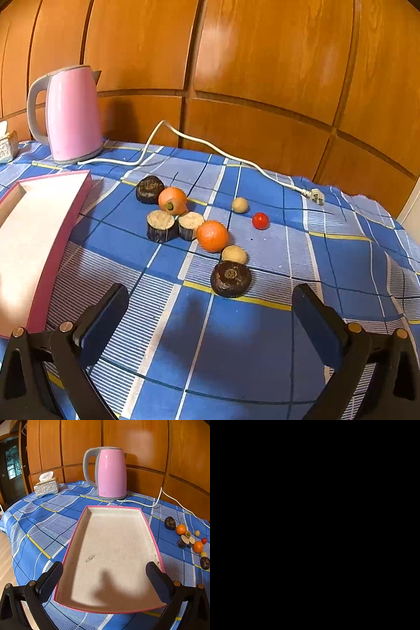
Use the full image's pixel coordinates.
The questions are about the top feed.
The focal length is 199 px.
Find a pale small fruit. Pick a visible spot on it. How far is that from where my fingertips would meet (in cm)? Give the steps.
Where the fingertips would meet: pixel (211, 280), depth ≈ 12.9 cm
Pale small fruit: pixel (234, 254), depth ≈ 22.1 cm
Forward = object depth - fingertip depth = 22.1 - 12.9 = 9.2 cm
Right of the fingertips ≈ 2.6 cm
Down from the fingertips ≈ -0.4 cm
Total distance = √(forward² + right² + down²) = √(9.2² + 2.6² + (-0.4)²) = 9.6 cm
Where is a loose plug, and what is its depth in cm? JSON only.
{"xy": [316, 197], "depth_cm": 37.4}
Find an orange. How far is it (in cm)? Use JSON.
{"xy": [173, 200], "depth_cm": 24.5}
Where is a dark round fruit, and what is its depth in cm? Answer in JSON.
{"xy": [150, 189], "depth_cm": 28.8}
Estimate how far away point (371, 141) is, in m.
0.362
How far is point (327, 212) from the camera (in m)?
0.317
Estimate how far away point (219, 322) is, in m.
0.172
